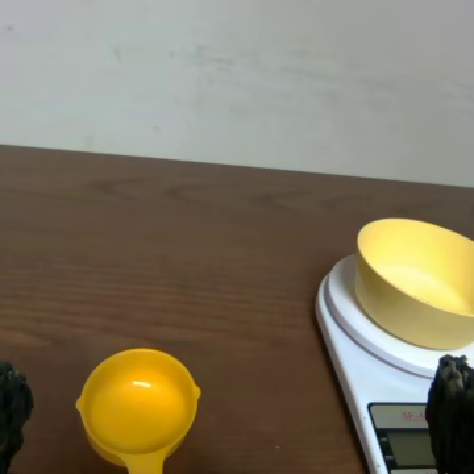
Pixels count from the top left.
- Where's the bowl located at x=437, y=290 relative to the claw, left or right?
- right
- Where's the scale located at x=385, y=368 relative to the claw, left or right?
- right
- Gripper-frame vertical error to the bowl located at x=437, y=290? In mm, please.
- down by 123mm
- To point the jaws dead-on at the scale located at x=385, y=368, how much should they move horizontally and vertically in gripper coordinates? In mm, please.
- right by 106mm and down by 140mm
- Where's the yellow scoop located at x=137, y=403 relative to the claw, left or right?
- left
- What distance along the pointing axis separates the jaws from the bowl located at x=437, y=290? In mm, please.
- 228mm
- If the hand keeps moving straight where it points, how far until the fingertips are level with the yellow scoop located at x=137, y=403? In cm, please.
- 11.8cm
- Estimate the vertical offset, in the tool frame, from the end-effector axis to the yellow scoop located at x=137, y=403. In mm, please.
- down by 133mm
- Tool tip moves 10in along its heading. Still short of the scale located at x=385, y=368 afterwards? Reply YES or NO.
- NO
